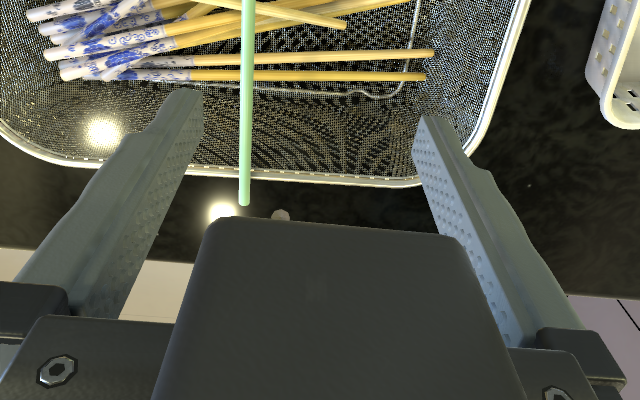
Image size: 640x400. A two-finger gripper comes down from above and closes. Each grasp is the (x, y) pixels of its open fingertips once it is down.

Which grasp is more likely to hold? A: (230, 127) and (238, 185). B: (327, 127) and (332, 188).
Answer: B

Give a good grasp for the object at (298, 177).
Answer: [[348, 142], [348, 172]]

